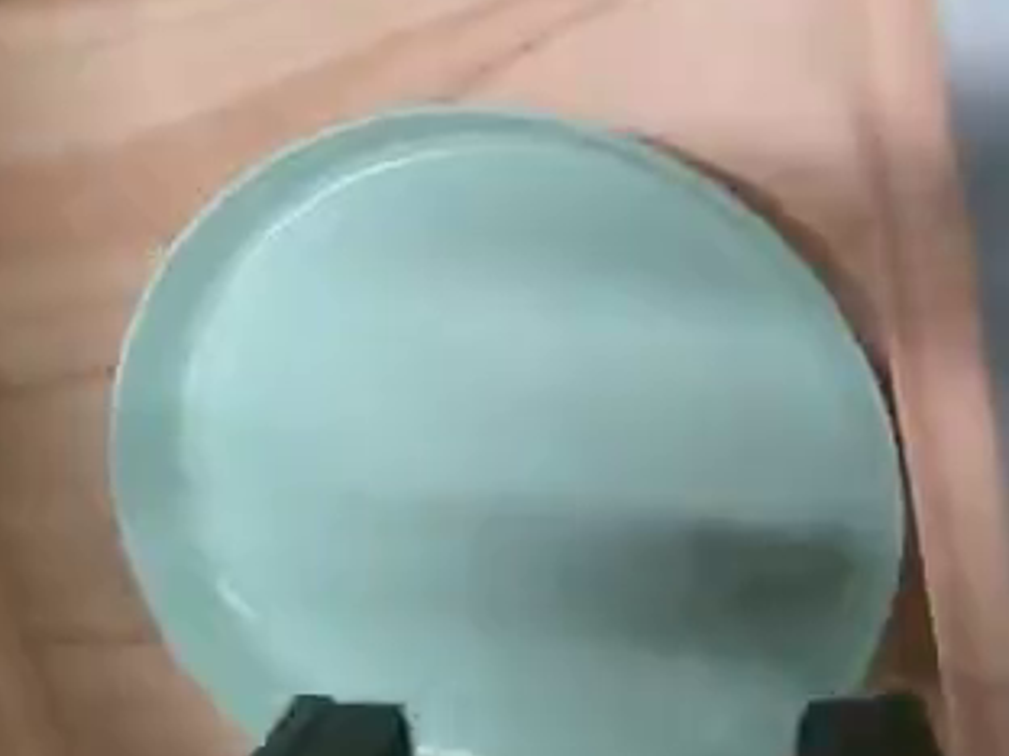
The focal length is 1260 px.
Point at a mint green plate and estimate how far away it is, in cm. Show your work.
Location: (502, 437)
Opposite edges: (163, 269), (859, 680)
Size in pixels = sqrt((859 - 163)^2 + (680 - 269)^2) = 808 px
Real size ≈ 19.4 cm
Distance = focal length * real size / size in pixels = 1260 * 19.4 / 808 = 30.3 cm
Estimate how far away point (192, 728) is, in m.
0.36
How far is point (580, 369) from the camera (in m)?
0.30
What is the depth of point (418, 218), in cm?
29.5
